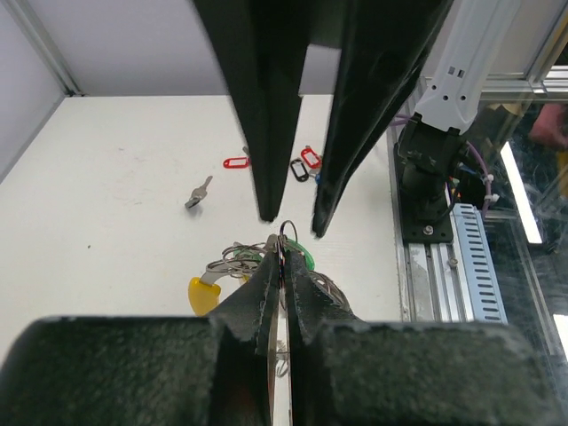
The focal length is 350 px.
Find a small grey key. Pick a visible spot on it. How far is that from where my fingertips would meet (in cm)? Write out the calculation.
Where the fingertips would meet: at (284, 258), depth ≈ 14.9 cm
Small grey key: at (200, 190), depth ≈ 58.3 cm
Forward = object depth - fingertip depth = 58.3 - 14.9 = 43.4 cm
Right of the fingertips ≈ -14.1 cm
Down from the fingertips ≈ -6.2 cm
Total distance = sqrt(forward^2 + right^2 + down^2) = sqrt(43.4^2 + (-14.1)^2 + (-6.2)^2) = 46.1 cm
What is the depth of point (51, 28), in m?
0.72
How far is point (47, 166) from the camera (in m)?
0.66
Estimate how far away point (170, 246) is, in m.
0.53
